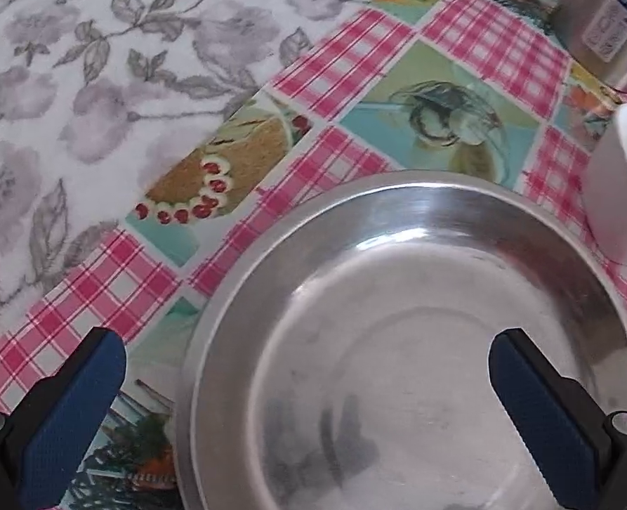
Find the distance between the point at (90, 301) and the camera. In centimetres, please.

I'd say 18.9 centimetres.

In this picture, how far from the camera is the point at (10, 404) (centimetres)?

Roughly 15.7 centimetres.

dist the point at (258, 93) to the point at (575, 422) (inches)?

They're about 9.5 inches apart.

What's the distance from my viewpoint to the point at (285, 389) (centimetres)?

18.9 centimetres or so.

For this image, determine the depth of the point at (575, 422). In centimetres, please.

Its depth is about 6.8 centimetres.

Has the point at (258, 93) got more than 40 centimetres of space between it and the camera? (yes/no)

No

